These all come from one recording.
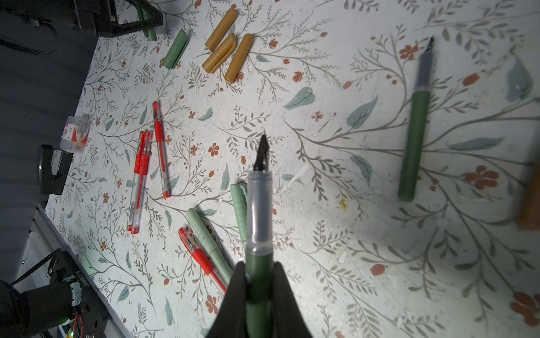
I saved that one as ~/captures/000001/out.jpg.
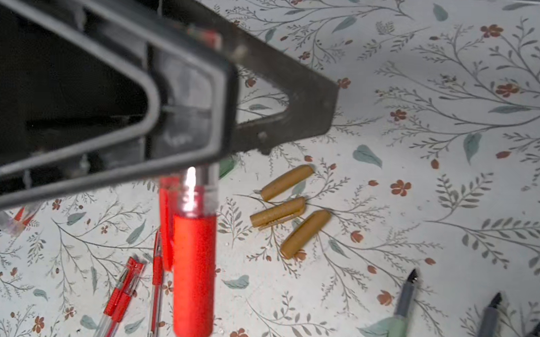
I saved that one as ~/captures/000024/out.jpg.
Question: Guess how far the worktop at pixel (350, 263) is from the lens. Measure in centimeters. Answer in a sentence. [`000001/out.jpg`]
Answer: The photo places the worktop at pixel (350, 263) at a depth of 15.9 cm.

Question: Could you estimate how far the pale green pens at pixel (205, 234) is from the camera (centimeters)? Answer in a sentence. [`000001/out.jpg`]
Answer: The depth at the pale green pens at pixel (205, 234) is 21.9 cm.

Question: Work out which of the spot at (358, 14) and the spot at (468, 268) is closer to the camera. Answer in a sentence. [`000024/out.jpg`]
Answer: Checking the spot at (358, 14) against the spot at (468, 268), the one with less depth is the spot at (468, 268).

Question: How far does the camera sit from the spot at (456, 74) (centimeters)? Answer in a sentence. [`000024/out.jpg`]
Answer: In camera coordinates, the spot at (456, 74) has a depth of 41.3 cm.

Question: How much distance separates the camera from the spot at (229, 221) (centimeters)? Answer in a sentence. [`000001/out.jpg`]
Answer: The depth at the spot at (229, 221) is 21.9 cm.

